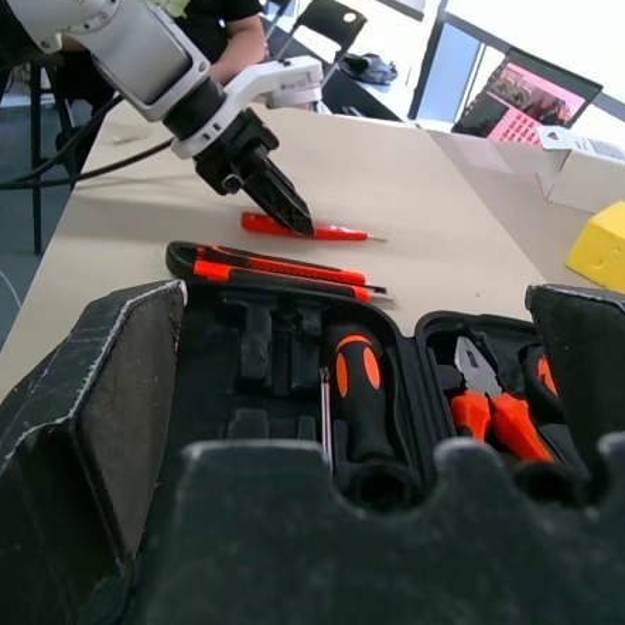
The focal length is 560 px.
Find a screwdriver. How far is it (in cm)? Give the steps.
Location: (358, 383)
Edges: (336, 395), (383, 388)
Apparent span = sqrt((383 - 336)^2 + (395 - 388)^2) = 48 px
Actual span: about 2.4 cm
Distance = focal length * actual span / apparent span = 560 * 2.4 / 48 = 28.0 cm
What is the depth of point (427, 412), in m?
0.278
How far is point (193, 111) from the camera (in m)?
0.379
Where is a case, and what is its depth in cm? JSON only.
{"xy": [147, 482], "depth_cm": 7.5}
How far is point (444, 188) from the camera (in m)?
0.607
